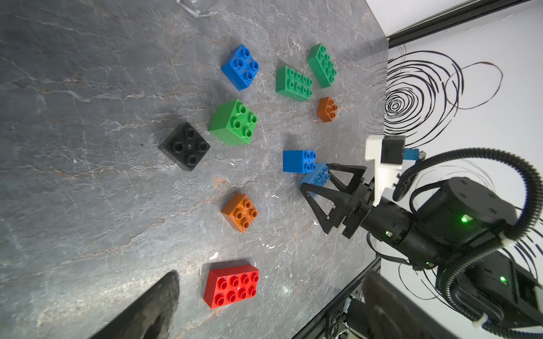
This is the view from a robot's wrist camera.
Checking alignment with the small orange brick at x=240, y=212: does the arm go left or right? The answer is left.
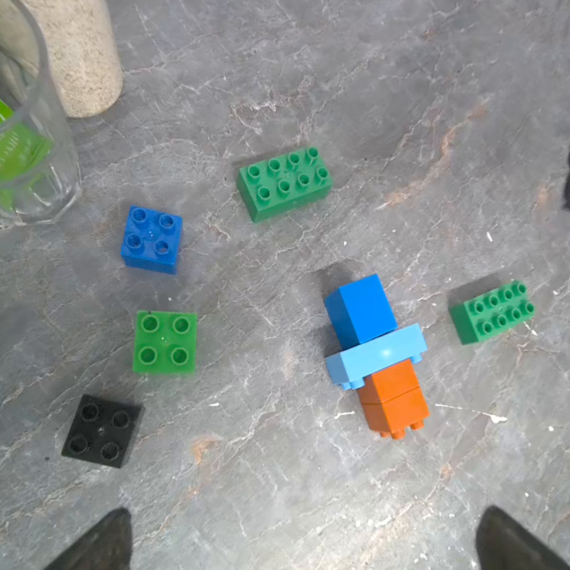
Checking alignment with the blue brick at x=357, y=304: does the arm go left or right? The answer is right.
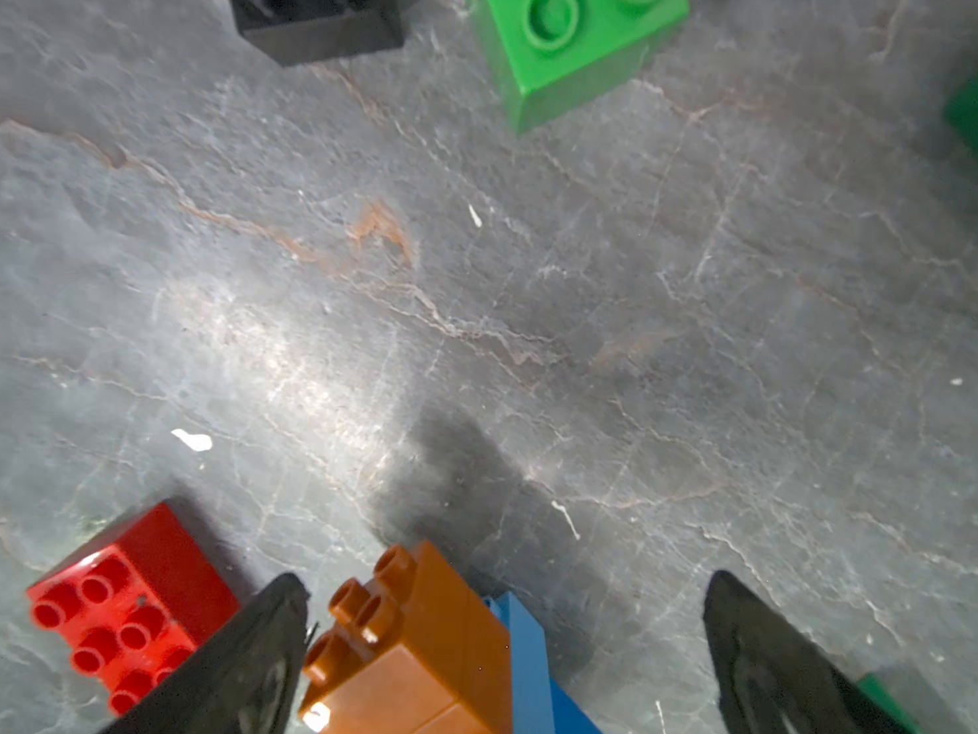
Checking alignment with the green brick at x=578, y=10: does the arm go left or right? The answer is right.
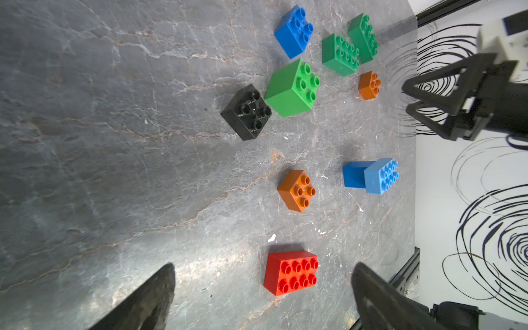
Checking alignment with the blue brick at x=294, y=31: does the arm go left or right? The answer is right.
